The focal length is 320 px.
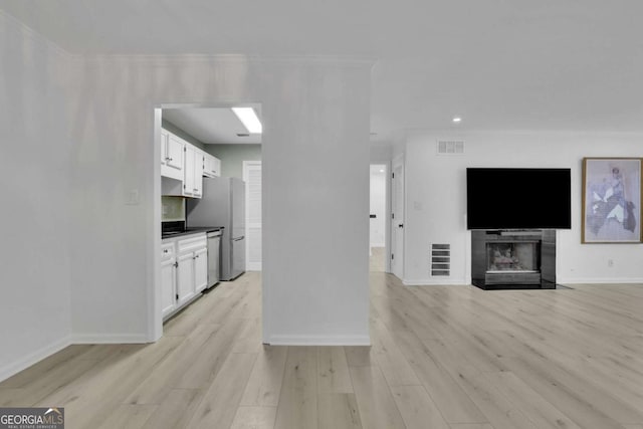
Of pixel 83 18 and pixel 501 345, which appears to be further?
pixel 501 345

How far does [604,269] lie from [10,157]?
779 centimetres

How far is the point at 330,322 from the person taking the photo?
2805mm

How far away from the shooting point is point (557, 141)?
536 cm

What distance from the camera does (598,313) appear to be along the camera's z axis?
3.71m

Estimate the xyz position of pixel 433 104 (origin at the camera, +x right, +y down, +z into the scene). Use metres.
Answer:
(1.42, -1.39, 4.05)

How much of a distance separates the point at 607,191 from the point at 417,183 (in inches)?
126

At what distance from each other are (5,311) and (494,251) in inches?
239

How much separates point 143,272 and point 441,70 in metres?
3.32

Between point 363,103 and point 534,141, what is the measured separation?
4077mm

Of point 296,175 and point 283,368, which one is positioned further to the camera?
point 296,175

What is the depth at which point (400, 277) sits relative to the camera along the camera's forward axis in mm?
5723

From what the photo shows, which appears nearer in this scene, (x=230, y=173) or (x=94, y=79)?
(x=94, y=79)

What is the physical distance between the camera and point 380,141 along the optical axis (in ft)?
20.0

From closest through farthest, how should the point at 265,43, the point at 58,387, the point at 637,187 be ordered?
the point at 58,387 → the point at 265,43 → the point at 637,187

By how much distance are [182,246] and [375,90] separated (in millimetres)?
2851

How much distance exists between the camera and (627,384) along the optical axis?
7.13 feet

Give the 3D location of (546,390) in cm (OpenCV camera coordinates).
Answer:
(146, 115, 209)

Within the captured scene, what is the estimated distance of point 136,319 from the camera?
111 inches

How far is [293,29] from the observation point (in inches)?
92.6

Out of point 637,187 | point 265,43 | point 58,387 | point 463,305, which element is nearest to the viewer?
point 58,387

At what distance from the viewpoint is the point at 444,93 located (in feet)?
12.0

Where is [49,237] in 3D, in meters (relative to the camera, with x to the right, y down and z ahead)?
(-2.21, 0.19, 2.60)
